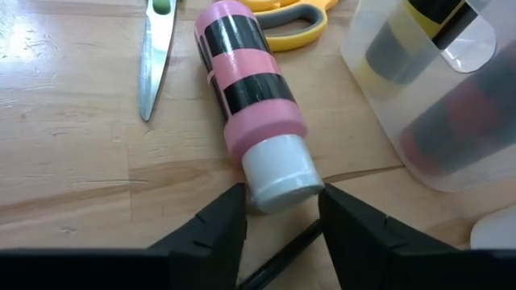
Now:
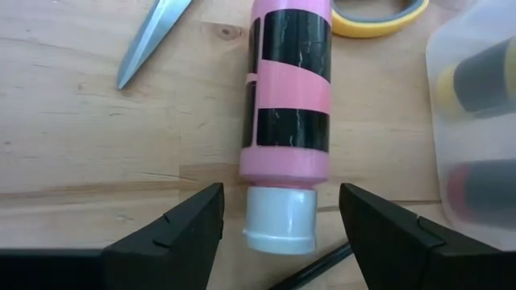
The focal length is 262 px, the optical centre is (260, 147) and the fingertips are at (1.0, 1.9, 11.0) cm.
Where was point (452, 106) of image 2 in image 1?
[376, 82]
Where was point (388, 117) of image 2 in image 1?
[326, 103]
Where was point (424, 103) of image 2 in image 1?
[355, 90]
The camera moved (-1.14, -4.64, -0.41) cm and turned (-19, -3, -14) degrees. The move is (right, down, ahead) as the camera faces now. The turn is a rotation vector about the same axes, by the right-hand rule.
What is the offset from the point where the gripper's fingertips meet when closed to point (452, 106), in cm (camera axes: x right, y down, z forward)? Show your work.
Match in image 1: (376, 82)
Lens distortion: small
Without the rotation = (376, 82) rotated by (19, 3, 14) degrees = (436, 14)
Shift in y = 14 - 106 = -92 px
Pixels from centre = 14 - 147 = -133 px
Depth = (focal length * move down - pixels from centre * move ahead) / shift = (262 * (-4.64) - (-133) * (-0.41)) / (-92) = (-1215.68 - 54.53) / (-92) = -1270.21 / (-92) = 13.8 cm
Right of the camera ≈ 10.3 cm
Down from the camera ≈ -2.2 cm
Offset = (right, down, depth) - fingertips = (10.3, -2.2, 13.8) - (1.0, 1.9, 11.0) = (9.3, -4.1, 2.8) cm
Is that point where the fingertips would close? no
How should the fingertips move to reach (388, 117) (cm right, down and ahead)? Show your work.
Match in image 1: (326, 103)
Lens distortion: small
Without the rotation = (326, 103) rotated by (19, 3, 14) degrees = (370, 26)
Shift in y = 26 - 117 = -91 px
Pixels from centre = 26 - 147 = -121 px
Depth = (focal length * move down - pixels from centre * move ahead) / shift = (262 * (-4.64) - (-121) * (-0.41)) / (-91) = (-1215.68 - 49.61) / (-91) = -1265.29 / (-91) = 13.9 cm
Right of the camera = (x - centre x) * depth / focal length = (388 - 260) * 13.9 / 262 = 6.8 cm
Down from the camera = (y - centre y) * depth / focal length = (117 - 147) * 13.9 / 262 = -1.6 cm
Offset = (right, down, depth) - fingertips = (6.8, -1.6, 13.9) - (1.0, 1.9, 11.0) = (5.8, -3.5, 2.9) cm
Is that point where the fingertips would close? no
